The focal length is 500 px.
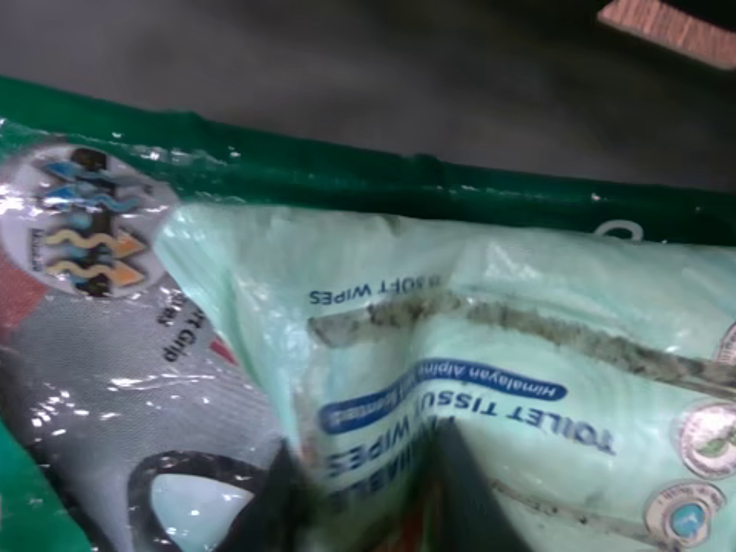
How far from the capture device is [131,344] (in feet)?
0.317

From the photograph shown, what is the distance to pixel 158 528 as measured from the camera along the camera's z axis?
0.349 feet

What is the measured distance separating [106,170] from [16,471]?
0.066m

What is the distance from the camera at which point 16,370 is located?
3.80 inches

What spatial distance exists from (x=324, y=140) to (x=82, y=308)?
0.056 meters

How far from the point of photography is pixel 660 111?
9.0 cm

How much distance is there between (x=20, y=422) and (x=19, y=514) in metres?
0.024

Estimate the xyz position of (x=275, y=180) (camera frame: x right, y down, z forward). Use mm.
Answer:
(-17, -18, 95)

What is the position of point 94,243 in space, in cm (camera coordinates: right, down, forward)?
(-4.9, -0.6, 9.2)

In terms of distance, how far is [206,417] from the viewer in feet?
0.322

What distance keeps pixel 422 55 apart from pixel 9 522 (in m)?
0.128

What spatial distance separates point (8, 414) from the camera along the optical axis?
0.099 m

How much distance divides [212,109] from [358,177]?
0.031m

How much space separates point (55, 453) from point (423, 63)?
0.105m

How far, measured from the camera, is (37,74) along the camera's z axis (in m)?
0.095

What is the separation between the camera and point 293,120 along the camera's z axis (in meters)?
0.096

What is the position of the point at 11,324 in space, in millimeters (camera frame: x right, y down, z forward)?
(-66, 9, 94)

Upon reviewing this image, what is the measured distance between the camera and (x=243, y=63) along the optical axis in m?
0.094
